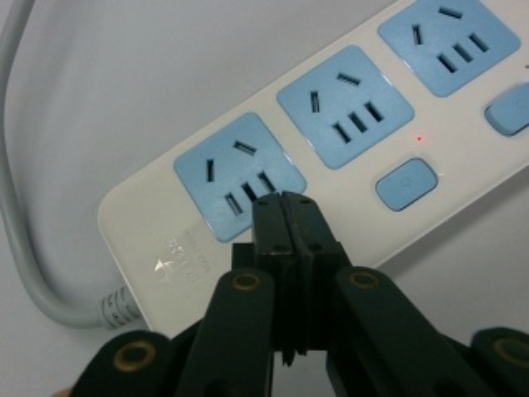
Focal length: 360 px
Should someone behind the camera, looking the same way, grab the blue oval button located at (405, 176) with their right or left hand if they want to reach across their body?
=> left
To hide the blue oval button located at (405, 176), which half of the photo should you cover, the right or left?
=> right
